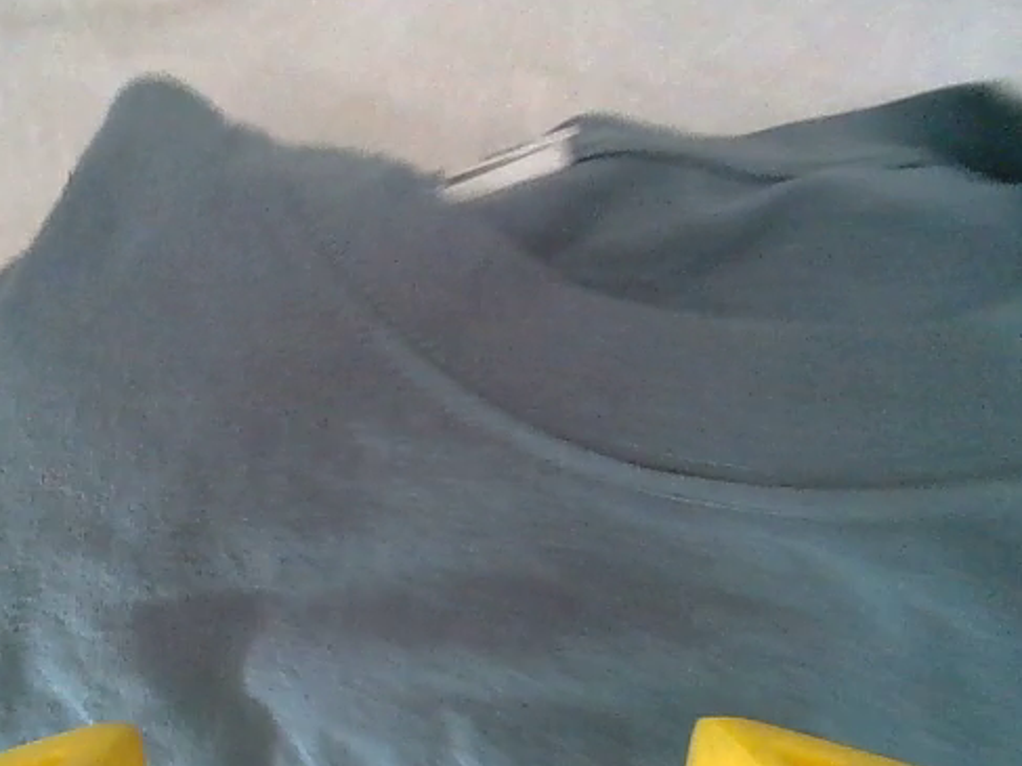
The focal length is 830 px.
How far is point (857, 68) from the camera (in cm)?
20.1
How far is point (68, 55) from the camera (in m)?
0.263
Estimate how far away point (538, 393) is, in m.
0.136
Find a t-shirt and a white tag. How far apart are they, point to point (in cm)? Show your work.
T-shirt: at (357, 481), depth ≈ 14.1 cm
White tag: at (548, 156), depth ≈ 14.5 cm
Gap in the image plane ≈ 6.6 cm
Depth gap = 14.5 − 14.1 = 0.4 cm
Distance = √(gap in the image plane² + depth gap²) = √(6.6² + 0.4²) = 6.6 cm
